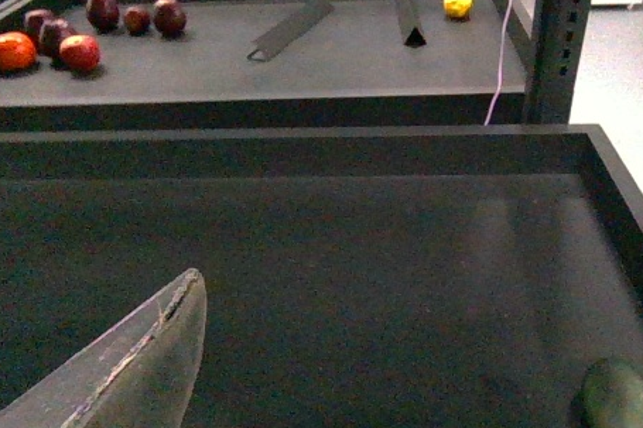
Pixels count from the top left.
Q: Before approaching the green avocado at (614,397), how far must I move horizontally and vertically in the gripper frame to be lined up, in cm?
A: Right 17.8 cm / down 33.0 cm.
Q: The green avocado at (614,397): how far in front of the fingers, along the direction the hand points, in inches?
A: 9.2 in.
